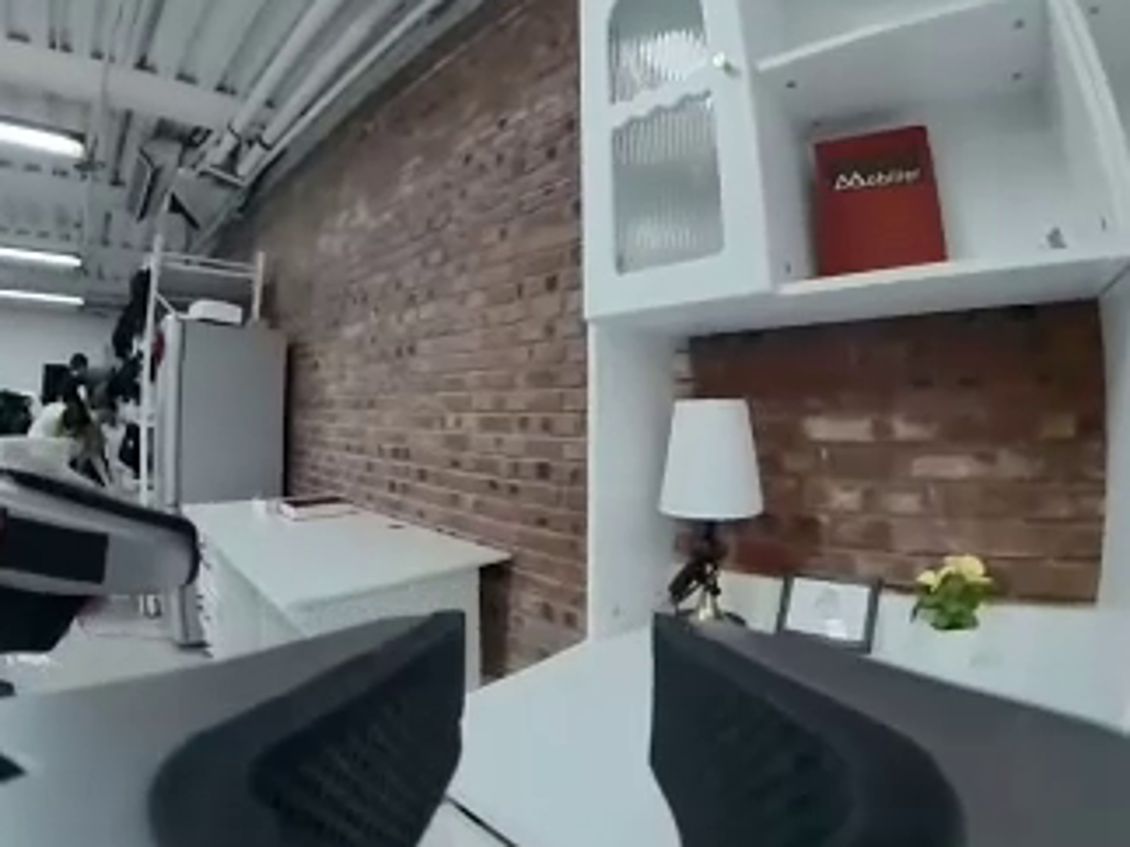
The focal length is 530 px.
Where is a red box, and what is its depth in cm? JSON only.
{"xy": [879, 215], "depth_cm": 68.3}
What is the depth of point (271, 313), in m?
2.85
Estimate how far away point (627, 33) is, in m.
0.80
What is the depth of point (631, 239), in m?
0.77
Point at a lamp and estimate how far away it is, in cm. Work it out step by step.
Pixel: (708, 488)
Edges: (662, 509), (760, 509)
Apparent size = 760 - 662 = 98 px
Real size ≈ 14.5 cm
Distance from the camera = focal length · real size / apparent size = 530 · 14.5 / 98 = 78.4 cm
